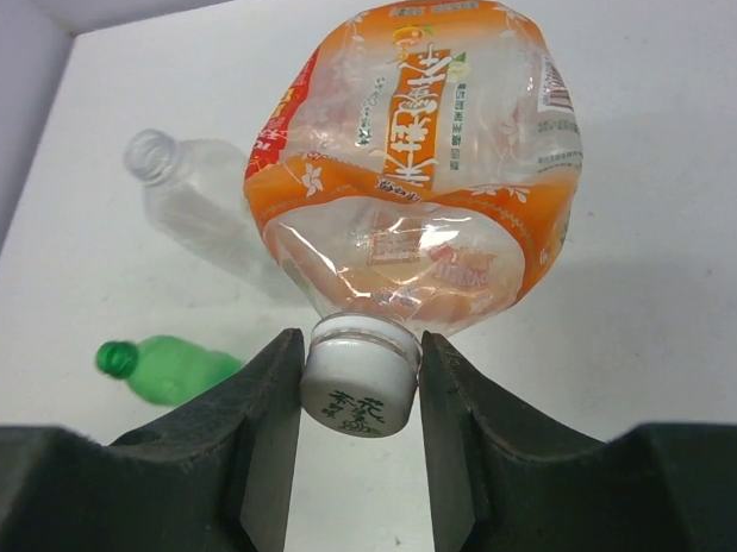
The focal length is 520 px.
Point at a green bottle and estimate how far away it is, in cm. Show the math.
Position in the image: (168, 369)
Edges: (154, 404), (176, 338)
Span in the image = √((176 - 154)² + (404 - 338)²) = 70 px
Actual span ≈ 5.7 cm
Distance = focal length · actual span / span in the image = 520 · 5.7 / 70 = 42.3 cm
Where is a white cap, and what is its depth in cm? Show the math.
Position in the image: (357, 384)
Edges: (347, 433), (374, 317)
Span in the image = √((374 - 347)² + (433 - 317)²) = 119 px
Actual span ≈ 3.2 cm
Distance = focal length · actual span / span in the image = 520 · 3.2 / 119 = 14.0 cm
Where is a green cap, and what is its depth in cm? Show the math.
Position in the image: (119, 351)
Edges: (95, 360), (137, 360)
Span in the image = 137 - 95 = 42 px
Actual span ≈ 3.2 cm
Distance = focal length · actual span / span in the image = 520 · 3.2 / 42 = 39.6 cm
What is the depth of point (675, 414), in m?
0.401
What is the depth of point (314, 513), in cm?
46.9
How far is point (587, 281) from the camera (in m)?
0.455
